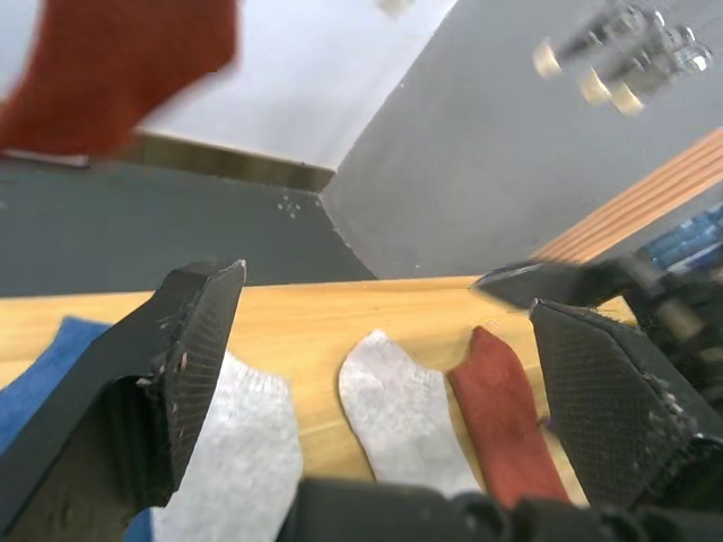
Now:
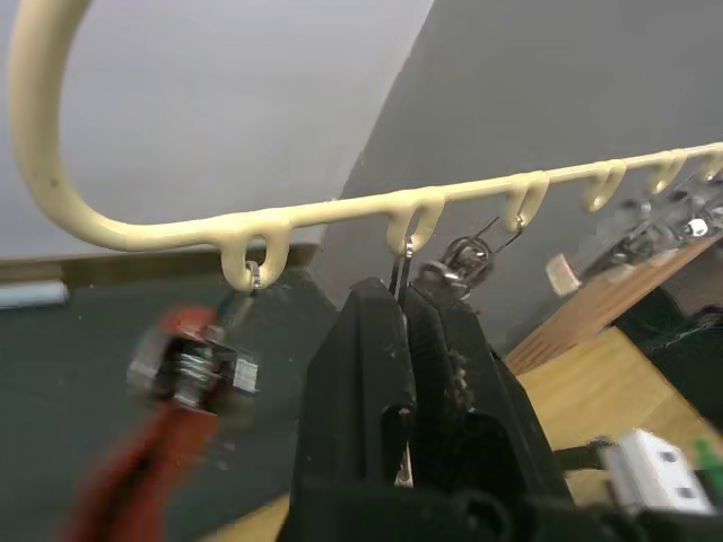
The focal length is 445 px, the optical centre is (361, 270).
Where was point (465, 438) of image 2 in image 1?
on the gripper
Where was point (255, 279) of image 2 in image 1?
moved
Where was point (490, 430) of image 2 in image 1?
on the gripper
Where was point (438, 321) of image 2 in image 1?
on the gripper
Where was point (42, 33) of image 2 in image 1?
out of view
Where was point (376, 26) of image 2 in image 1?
out of view
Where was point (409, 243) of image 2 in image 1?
moved
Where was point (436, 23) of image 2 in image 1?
out of view
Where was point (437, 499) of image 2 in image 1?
on the gripper
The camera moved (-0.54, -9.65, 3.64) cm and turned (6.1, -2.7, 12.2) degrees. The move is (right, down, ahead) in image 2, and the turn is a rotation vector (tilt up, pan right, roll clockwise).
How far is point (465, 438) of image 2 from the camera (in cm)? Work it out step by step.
Same point in image 1: it moves with the camera, so can't triangulate
Estimated depth ≈ 6.3 cm
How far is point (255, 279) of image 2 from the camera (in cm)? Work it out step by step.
Same point in image 1: it moved, so can't triangulate
Estimated depth ≈ 10.9 cm
